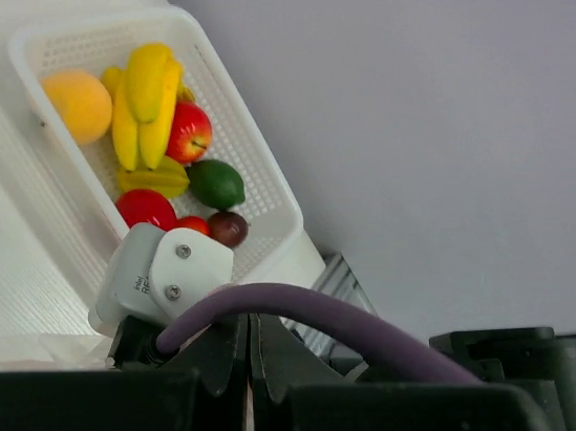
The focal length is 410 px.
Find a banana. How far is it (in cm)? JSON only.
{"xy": [153, 134], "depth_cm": 47.0}
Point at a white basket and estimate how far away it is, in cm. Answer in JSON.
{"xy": [96, 43], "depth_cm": 45.8}
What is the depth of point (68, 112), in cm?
43.4
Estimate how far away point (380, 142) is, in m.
0.64
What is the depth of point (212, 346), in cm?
9.3
